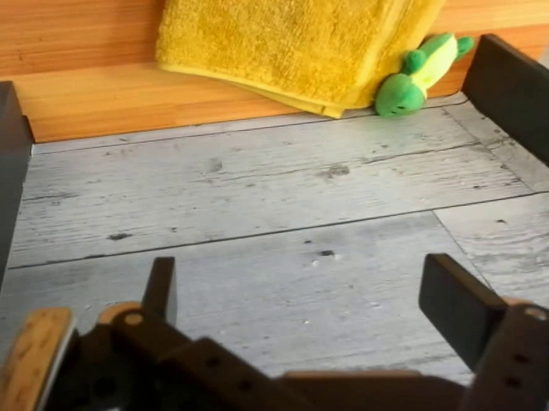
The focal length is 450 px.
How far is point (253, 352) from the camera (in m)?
0.196
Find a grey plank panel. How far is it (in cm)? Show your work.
Position in the image: (233, 184)
Edges: (20, 211), (488, 147)
Span in pixels = √((488 - 20)² + (211 - 147)²) = 472 px
Real span ≈ 30.1 cm
Depth = focal length × real span / span in pixels = 450 × 30.1 / 472 = 28.7 cm
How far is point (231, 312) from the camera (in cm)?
21.1
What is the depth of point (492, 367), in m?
0.087
